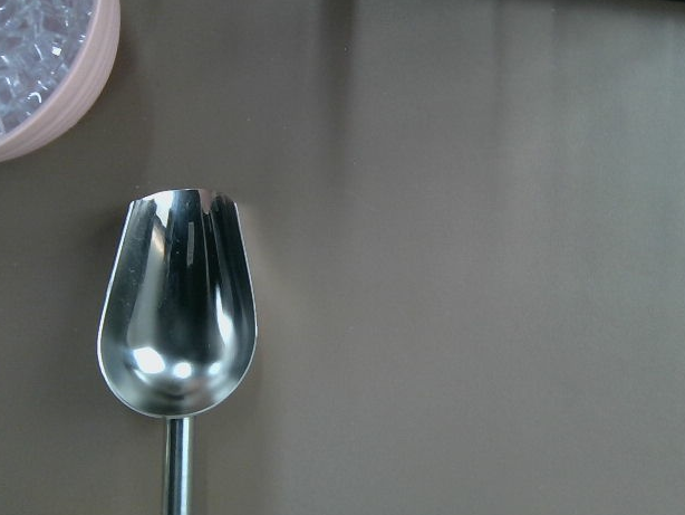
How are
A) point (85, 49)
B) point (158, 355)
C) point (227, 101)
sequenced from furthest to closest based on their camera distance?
1. point (227, 101)
2. point (158, 355)
3. point (85, 49)

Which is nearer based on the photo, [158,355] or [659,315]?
[158,355]

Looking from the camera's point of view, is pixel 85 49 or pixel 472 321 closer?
pixel 85 49

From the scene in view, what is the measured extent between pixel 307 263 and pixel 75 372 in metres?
0.176

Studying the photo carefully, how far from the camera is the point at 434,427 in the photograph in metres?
0.362

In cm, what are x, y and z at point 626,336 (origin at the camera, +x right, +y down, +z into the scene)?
(20.2, 5.6, 36.5)

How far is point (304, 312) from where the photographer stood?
36.0 cm

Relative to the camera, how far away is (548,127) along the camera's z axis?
364mm

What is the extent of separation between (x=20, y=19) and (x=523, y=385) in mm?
403

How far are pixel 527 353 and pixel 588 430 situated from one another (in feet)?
0.230

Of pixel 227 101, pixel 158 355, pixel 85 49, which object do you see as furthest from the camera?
pixel 227 101

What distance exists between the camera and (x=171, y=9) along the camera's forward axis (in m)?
0.359

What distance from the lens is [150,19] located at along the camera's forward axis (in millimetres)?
359

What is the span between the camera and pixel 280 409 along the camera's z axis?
360 mm

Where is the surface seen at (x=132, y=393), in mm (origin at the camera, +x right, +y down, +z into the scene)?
(-129, 84, 318)

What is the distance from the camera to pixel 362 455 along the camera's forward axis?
361 millimetres

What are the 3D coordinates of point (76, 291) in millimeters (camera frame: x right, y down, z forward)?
(-183, 23, 357)

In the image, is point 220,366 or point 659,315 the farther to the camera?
point 659,315

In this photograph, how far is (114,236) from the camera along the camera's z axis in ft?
1.175

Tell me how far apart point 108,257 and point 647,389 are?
390mm

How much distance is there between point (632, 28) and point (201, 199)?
12.91 inches

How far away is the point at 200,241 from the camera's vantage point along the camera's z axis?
34.2 centimetres

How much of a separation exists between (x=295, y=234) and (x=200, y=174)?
3.05 inches
